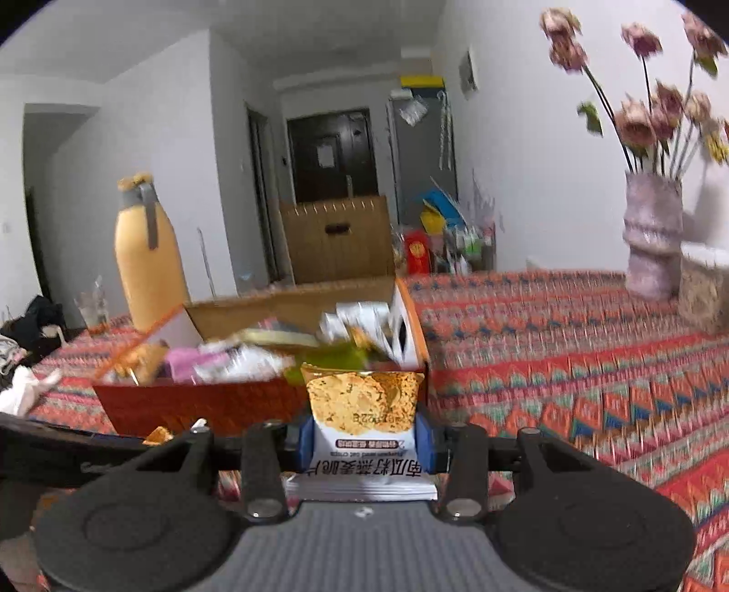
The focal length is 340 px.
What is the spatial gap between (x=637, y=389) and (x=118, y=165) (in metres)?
3.73

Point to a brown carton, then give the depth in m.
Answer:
(337, 237), 1.180 m

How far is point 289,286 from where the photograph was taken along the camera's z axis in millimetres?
3481

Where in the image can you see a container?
(704, 292)

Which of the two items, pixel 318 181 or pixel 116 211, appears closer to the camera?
pixel 116 211

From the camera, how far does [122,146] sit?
2.24 meters

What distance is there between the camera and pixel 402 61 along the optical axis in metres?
2.86

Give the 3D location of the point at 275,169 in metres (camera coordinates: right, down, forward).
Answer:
(-1.147, -2.032, 3.872)

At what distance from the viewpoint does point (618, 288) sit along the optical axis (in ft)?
1.77

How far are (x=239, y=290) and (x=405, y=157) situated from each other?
1894 mm

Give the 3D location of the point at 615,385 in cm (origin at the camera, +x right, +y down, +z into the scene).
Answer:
(26.1, 5.9, 28.1)

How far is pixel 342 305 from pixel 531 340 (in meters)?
0.25

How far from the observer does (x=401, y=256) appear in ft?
6.26

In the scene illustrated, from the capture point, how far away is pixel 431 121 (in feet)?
8.44

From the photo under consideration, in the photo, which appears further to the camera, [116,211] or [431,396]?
[116,211]

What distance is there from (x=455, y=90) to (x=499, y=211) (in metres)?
1.31

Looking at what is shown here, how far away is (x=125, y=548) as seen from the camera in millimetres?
35

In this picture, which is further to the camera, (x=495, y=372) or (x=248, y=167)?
(x=248, y=167)

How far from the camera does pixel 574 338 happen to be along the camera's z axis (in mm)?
385
